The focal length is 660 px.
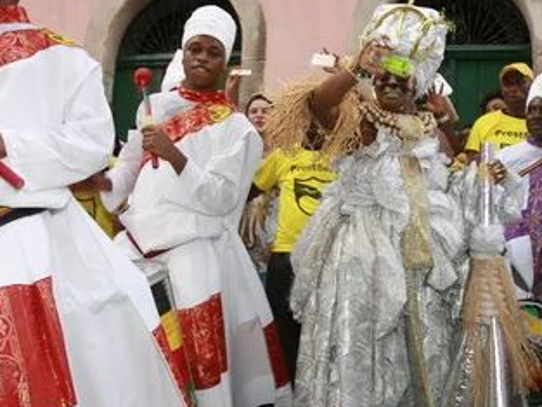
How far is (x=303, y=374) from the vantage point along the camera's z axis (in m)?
3.23

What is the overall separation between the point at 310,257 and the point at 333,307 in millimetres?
287

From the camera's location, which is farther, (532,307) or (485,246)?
(532,307)

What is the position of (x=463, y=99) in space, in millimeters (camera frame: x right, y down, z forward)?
(2359, -1274, 7881)

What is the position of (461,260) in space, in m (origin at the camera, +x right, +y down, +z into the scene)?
(1.00, 0.30, 3.35)

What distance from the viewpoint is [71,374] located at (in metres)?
2.56

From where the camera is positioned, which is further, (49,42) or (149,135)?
(149,135)

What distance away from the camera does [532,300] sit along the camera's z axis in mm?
3903

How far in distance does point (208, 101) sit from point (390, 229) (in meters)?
1.50

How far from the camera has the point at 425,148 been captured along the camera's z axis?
336 centimetres

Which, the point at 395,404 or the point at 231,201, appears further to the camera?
the point at 231,201

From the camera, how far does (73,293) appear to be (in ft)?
8.85

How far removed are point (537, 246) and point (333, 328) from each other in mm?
1856

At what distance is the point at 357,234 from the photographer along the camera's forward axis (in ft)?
10.6

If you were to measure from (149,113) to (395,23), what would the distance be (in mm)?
1356

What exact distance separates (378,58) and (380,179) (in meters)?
0.60

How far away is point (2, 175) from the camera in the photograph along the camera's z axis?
2.47 meters

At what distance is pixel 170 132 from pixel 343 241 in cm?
139

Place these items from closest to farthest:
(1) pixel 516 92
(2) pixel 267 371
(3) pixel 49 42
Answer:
(3) pixel 49 42 → (2) pixel 267 371 → (1) pixel 516 92

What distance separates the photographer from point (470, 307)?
315cm

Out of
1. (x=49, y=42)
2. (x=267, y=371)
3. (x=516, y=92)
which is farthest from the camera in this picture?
(x=516, y=92)

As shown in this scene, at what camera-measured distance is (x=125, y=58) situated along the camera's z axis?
29.7 feet

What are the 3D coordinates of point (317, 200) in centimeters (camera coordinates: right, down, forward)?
(33, -2, 462)
